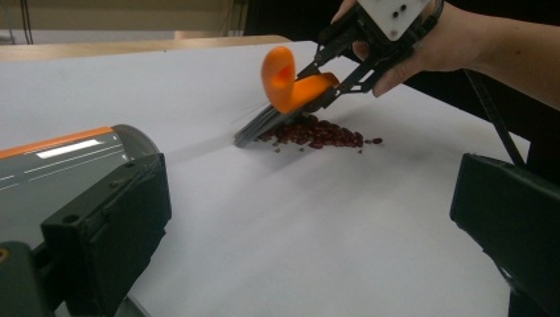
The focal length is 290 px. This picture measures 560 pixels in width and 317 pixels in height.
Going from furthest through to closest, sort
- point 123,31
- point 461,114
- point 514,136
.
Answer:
point 123,31, point 461,114, point 514,136

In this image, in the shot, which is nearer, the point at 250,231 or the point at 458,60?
the point at 250,231

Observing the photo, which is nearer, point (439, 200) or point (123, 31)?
point (439, 200)

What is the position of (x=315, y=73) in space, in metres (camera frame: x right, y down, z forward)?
(0.037, -0.090, 0.301)

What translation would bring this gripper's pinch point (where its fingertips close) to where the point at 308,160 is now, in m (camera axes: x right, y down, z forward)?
(0.020, 0.000, 0.186)

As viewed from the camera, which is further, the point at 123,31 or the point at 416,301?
the point at 123,31

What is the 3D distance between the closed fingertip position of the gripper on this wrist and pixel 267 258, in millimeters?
106

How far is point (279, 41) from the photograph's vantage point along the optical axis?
2.291ft

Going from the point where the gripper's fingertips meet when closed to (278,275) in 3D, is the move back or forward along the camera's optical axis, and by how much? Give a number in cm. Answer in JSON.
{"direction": "forward", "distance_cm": 7.3}

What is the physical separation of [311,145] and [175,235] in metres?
0.178

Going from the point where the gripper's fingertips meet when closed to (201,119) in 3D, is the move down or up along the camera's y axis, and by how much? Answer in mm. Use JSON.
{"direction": "up", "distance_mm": 44}

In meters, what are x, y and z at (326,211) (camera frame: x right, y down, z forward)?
(0.040, 0.045, 0.242)

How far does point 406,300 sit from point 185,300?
0.142 meters

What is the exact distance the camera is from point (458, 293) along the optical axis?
205 mm

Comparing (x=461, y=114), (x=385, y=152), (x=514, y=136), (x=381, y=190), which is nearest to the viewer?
(x=381, y=190)

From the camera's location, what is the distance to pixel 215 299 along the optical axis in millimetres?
163

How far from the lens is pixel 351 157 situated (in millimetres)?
320

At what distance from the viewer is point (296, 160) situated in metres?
0.292

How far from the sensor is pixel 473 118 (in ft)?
1.770

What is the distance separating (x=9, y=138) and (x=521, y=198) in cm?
31.2

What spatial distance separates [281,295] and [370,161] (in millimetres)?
196

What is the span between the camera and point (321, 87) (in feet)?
0.964

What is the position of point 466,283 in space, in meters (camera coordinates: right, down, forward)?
(0.141, 0.094, 0.214)

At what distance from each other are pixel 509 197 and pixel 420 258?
0.176 meters

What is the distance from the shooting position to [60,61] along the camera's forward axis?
1.118 ft

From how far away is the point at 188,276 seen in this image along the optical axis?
0.557ft

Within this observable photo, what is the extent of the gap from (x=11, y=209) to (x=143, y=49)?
0.357 metres
